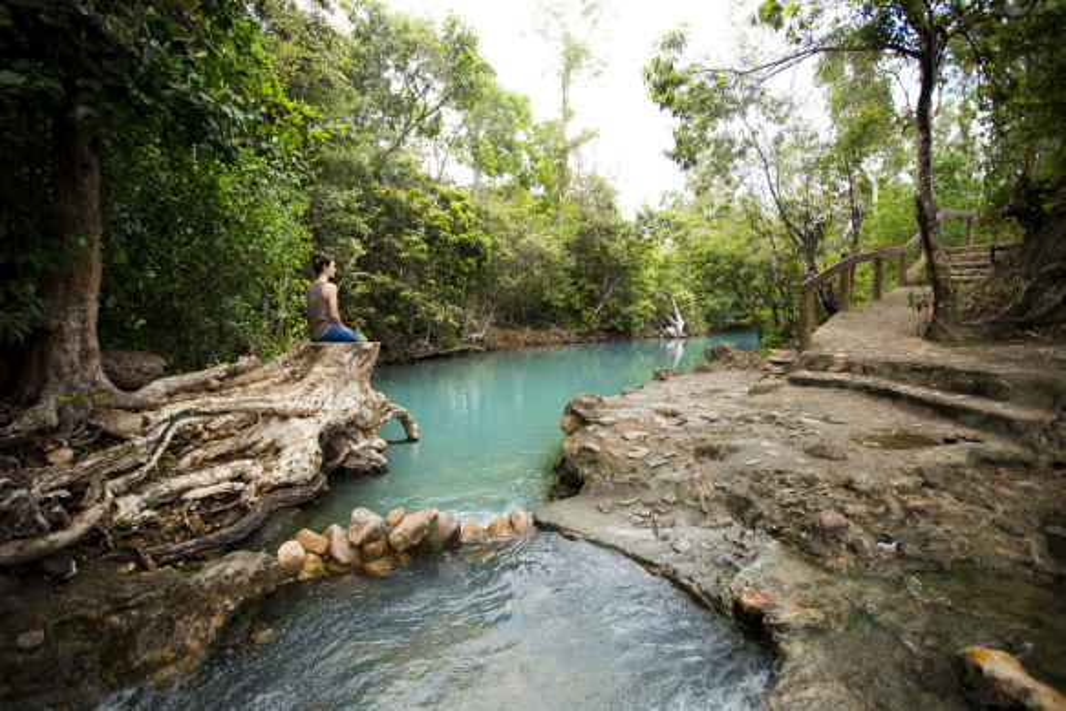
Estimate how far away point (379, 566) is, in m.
3.500
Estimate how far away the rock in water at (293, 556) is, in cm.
334.2
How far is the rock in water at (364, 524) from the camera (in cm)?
364.1
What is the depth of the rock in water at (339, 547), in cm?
352.1
